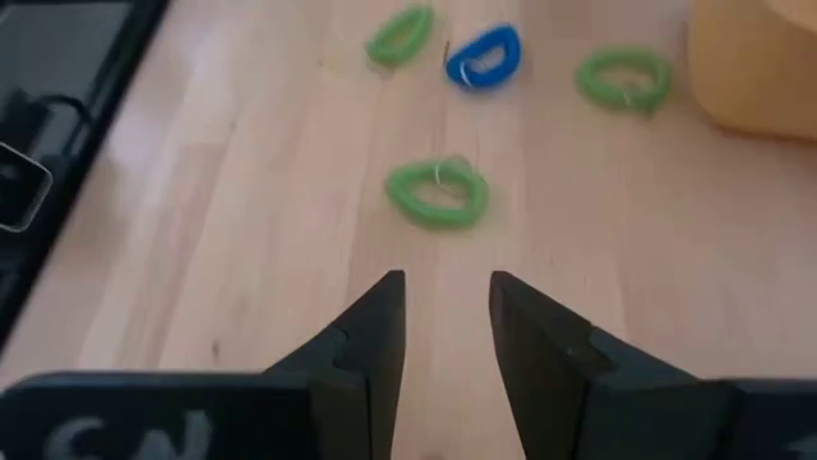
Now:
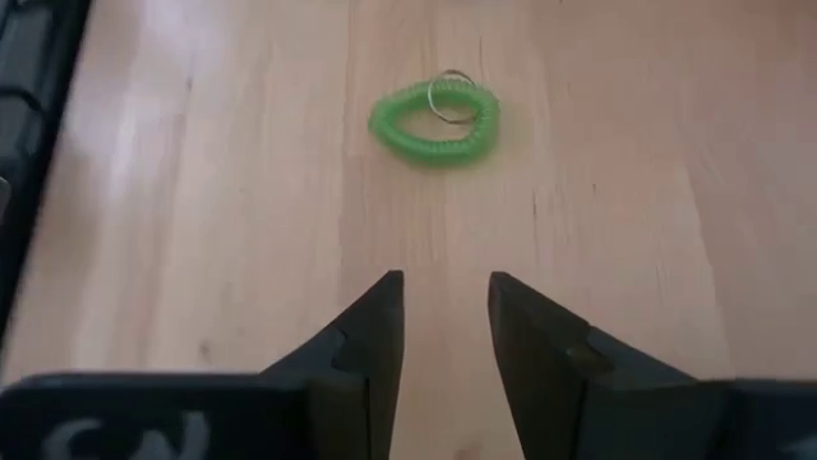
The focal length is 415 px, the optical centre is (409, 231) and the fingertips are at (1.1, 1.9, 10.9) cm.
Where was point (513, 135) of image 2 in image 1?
[496, 211]
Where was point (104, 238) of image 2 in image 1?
[131, 243]
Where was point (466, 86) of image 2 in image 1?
[465, 168]
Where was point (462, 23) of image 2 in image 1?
[466, 120]
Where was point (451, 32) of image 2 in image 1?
[457, 126]
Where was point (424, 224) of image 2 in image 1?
[420, 271]
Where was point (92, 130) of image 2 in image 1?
[133, 146]
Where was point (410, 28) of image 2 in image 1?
[426, 116]
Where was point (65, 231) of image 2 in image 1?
[94, 233]
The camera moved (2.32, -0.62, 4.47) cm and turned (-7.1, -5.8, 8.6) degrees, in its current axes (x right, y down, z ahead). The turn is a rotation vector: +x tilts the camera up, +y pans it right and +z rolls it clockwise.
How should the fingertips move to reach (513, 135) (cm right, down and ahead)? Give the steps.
Match in image 1: (496, 211)
Lens distortion: small
Corrected for the turn = (496, 211) rotated by (7.1, 5.8, -8.6) degrees = (534, 141)
Shift in x = 534 − 513 = 21 px
Pixels from centre = 534 − 409 = 125 px
Depth = (focal length × move right − pixels from centre × move ahead) ÷ shift = (415 × 2.32 − 125 × 4.47) ÷ 21 = (962.8 − 558.75) ÷ 21 = 404.05 ÷ 21 = 19.2 cm
Right of the camera = (x − centre x) × depth ÷ focal length = (513 − 409) × 19.2 ÷ 415 = 4.8 cm
Down from the camera = (y − centre y) × depth ÷ focal length = (135 − 231) × 19.2 ÷ 415 = -4.4 cm
Offset = (right, down, depth) − fingertips = (4.8, -4.4, 19.2) − (1.1, 1.9, 10.9) = (3.7, -6.3, 8.3) cm
Between the fingers? no
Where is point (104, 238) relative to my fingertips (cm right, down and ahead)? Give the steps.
Match in image 1: (131, 243)
Lens distortion: small
Corrected for the turn = (131, 243) rotated by (7.1, 5.8, -8.6) degrees = (189, 228)
Shift in x = 189 − 104 = 85 px
Pixels from centre = 189 − 409 = -220 px
Depth = (focal length × move right − pixels from centre × move ahead) ÷ shift = (415 × 2.32 − (-220) × 4.47) ÷ 85 = (962.8 − (-983.4)) ÷ 85 = 1946.2 ÷ 85 = 22.9 cm
Right of the camera ≈ -17.1 cm
Down from the camera ≈ 0.4 cm
Offset = (right, down, depth) − fingertips = (-17.1, 0.4, 22.9) − (1.1, 1.9, 10.9) = (-18.2, -1.5, 12.0) cm
Between the fingers? no
